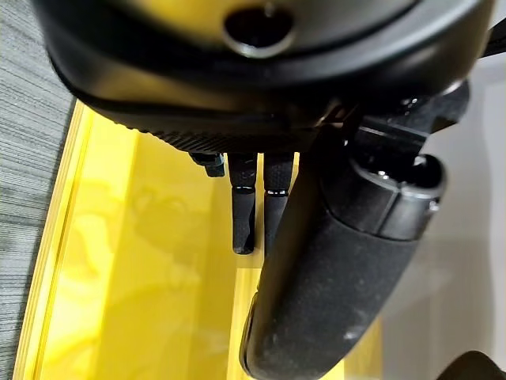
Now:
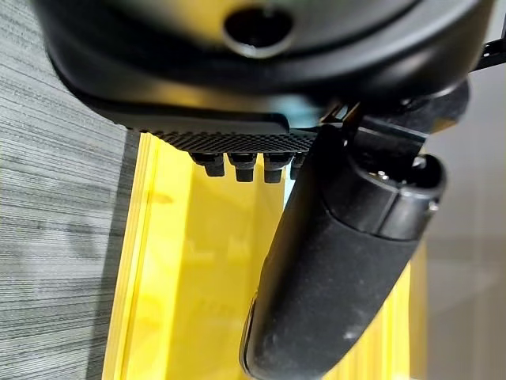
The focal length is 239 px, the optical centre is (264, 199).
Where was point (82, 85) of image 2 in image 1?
on the gripper
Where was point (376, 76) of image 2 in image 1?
on the gripper
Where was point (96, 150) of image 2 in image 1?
[31, 131]
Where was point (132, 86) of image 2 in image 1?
on the gripper
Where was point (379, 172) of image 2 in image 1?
on the gripper
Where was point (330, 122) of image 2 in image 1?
on the gripper
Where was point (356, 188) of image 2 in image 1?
on the gripper
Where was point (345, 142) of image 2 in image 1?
on the gripper
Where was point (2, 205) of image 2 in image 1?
out of view
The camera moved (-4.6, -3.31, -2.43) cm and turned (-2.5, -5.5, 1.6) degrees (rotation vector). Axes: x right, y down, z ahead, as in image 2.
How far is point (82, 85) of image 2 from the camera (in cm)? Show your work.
Same point in image 1: it moves with the camera, so can't triangulate
Depth by eye ≈ 5.6 cm
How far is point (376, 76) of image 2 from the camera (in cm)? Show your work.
Same point in image 1: it moves with the camera, so can't triangulate
Depth by eye ≈ 4.9 cm
